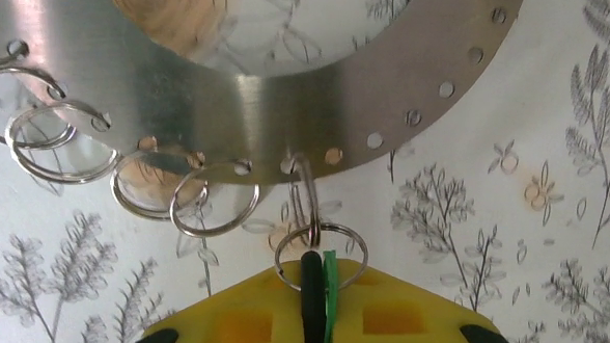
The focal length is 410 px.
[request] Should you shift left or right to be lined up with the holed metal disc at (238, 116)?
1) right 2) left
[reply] 2)
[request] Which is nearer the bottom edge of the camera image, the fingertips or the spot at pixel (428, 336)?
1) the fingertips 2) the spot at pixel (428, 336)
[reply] 2)
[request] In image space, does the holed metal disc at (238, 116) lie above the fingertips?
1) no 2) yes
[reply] 2)
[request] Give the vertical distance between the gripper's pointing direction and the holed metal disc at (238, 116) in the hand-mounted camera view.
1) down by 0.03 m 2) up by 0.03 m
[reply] 2)
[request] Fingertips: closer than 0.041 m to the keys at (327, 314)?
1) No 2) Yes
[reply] 2)
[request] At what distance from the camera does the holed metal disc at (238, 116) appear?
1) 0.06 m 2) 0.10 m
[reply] 2)
